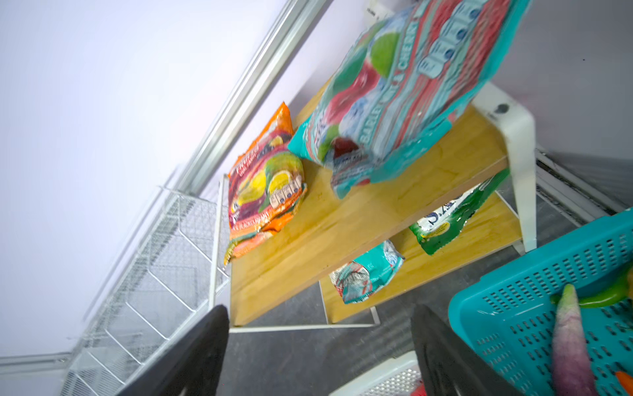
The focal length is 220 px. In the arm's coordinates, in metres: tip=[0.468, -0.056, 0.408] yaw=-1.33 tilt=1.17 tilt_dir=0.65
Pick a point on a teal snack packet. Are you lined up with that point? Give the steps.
Teal snack packet: at (404, 96)
Spot straight below the gripper: (486, 324)
Error right in the image ~ 0.055 m (measured parallel to the ground, though from here the point appears left of the landing spot)
Error up in the image ~ 0.095 m
Image right, in the arm's axes = (cos(yaw), sin(yaw)) = (cos(-1.33), sin(-1.33)) = (0.238, -0.971)
Image up, in the arm's axes = (-sin(yaw), cos(yaw)) = (0.971, 0.238)
Move = error right * image right + error up * image up = 0.055 * (0.238, -0.971) + 0.095 * (0.971, 0.238) = (0.105, -0.031) m
Goal = tip + move = (0.468, -0.056) + (0.105, -0.031) = (0.573, -0.087) m
Length of the move = sqrt(0.105**2 + (-0.031)**2) = 0.109 m
Lined up (within 0.02 m)? 0.109 >= 0.02, so no
